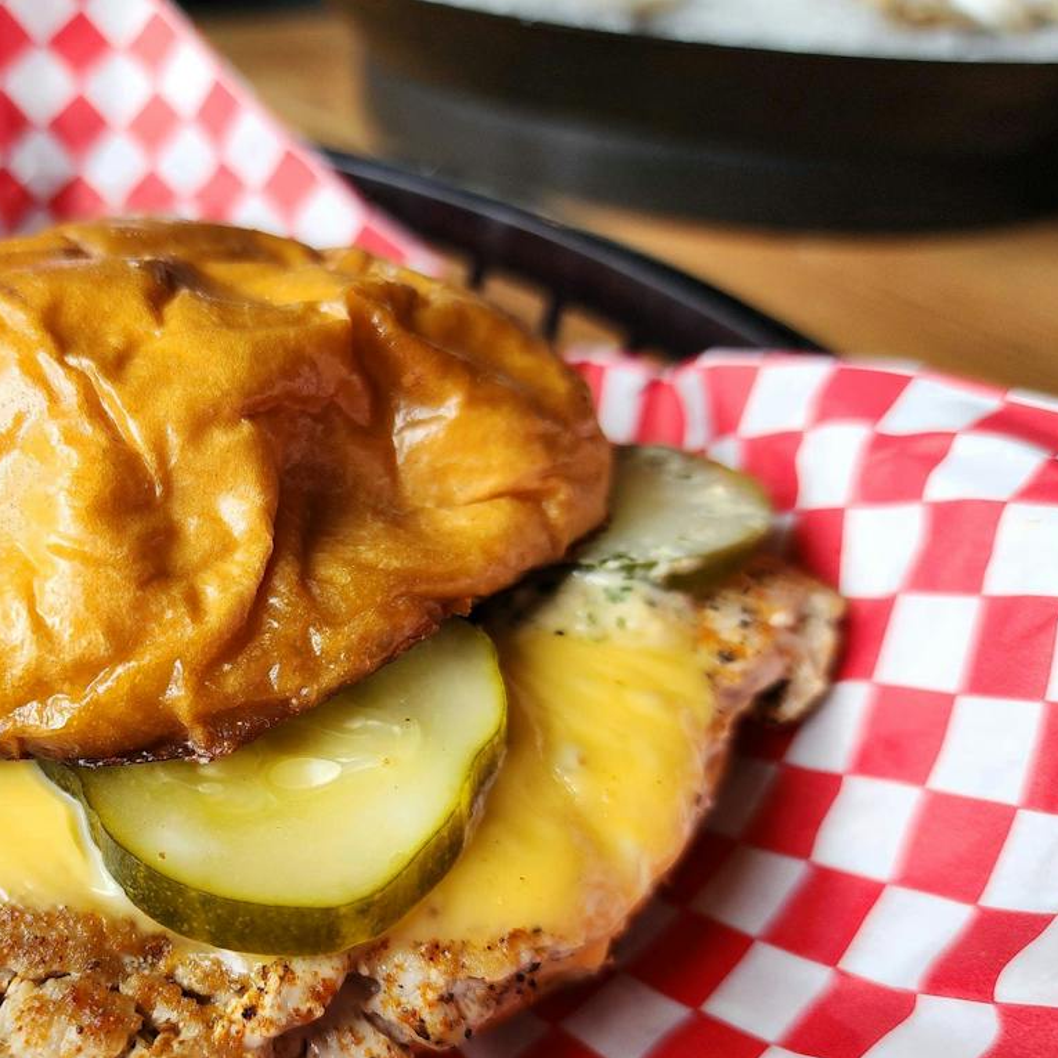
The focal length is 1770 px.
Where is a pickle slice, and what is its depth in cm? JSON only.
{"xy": [311, 809], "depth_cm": 19.3}
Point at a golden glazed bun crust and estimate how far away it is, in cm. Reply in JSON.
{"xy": [115, 488], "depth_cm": 18.9}
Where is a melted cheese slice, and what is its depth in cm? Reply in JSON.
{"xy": [506, 878], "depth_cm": 19.8}
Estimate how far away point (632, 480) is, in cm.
24.0
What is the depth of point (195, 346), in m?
0.197
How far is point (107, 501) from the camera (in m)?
0.189
